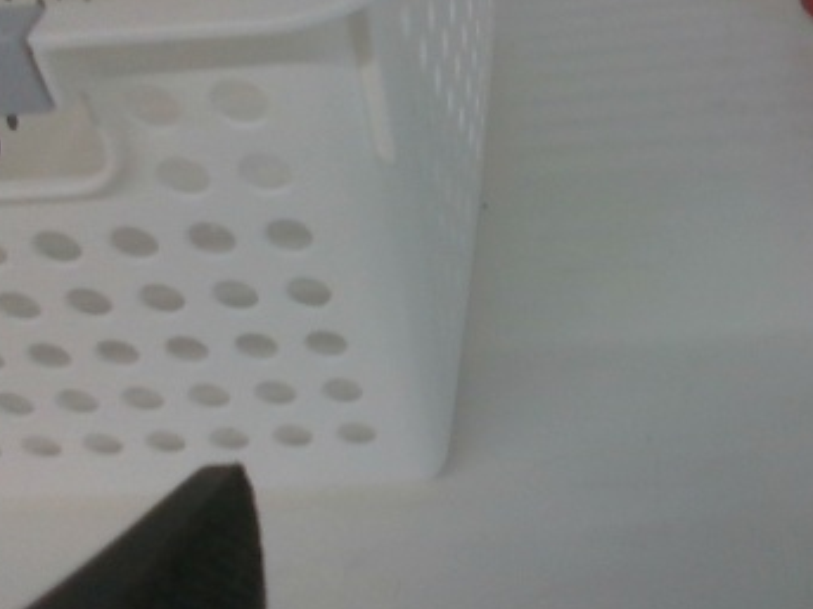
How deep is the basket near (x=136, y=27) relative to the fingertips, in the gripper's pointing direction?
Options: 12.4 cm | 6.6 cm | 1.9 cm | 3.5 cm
6.6 cm
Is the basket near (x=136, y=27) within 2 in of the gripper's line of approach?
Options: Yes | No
No
